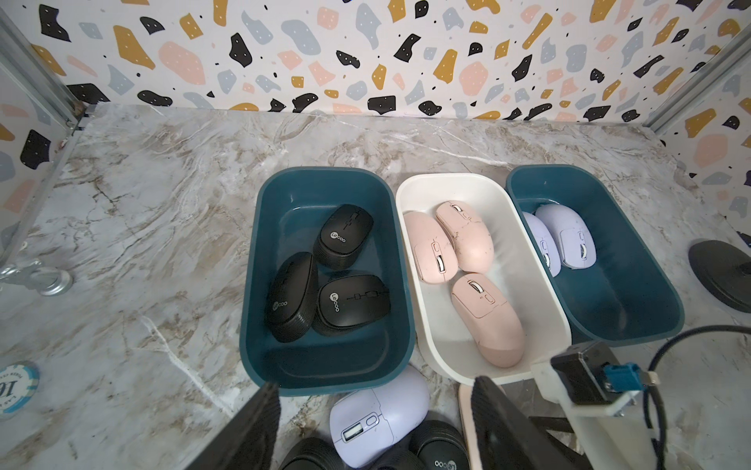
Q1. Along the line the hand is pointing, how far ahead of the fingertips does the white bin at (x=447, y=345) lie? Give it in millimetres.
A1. 170 mm

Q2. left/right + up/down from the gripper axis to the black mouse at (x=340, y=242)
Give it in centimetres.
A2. left: 3.8 cm, then down: 5.8 cm

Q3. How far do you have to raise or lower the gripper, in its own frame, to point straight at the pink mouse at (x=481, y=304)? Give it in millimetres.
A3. down: 112 mm

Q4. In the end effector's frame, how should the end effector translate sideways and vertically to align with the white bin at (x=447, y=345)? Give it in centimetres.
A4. right: 9.2 cm, then down: 15.7 cm

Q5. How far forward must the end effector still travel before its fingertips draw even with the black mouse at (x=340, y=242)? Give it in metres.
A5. 0.231 m

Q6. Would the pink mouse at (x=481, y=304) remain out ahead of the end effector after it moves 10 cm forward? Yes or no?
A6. yes

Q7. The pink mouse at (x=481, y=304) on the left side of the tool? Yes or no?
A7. no

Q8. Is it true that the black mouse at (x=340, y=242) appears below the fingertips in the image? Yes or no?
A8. no

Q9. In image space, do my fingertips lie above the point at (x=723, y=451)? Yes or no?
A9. yes

